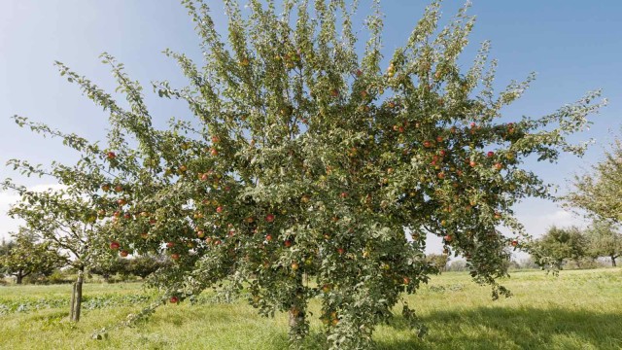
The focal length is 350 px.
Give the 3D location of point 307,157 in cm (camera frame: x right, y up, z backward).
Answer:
(-5, 27, -555)

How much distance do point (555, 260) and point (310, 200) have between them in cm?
412

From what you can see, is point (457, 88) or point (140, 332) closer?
point (457, 88)

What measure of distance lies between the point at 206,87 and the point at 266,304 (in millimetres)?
5146

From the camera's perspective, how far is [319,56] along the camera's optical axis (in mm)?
8430

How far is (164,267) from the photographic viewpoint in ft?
23.3

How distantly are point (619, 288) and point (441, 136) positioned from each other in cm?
1766

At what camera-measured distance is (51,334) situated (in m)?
12.2

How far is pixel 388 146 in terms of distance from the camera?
7.55 metres

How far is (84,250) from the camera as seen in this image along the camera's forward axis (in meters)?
6.77

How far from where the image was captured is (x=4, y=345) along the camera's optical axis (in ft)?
36.2

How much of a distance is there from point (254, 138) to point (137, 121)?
7.98ft

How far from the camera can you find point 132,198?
6.82m

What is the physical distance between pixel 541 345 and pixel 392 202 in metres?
6.20

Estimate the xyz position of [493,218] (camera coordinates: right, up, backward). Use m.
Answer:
(3.11, -0.74, -6.00)

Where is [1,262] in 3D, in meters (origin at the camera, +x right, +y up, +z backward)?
(-11.62, -3.26, -13.20)

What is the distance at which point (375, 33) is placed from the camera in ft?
27.5

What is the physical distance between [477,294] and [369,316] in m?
17.2

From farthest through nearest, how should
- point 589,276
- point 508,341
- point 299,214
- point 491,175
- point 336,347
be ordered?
point 589,276
point 508,341
point 299,214
point 491,175
point 336,347

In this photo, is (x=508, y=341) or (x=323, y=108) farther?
(x=508, y=341)

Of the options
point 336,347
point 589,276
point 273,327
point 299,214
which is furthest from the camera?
point 589,276

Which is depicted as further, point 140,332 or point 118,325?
point 140,332

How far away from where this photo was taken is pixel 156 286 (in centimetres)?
697
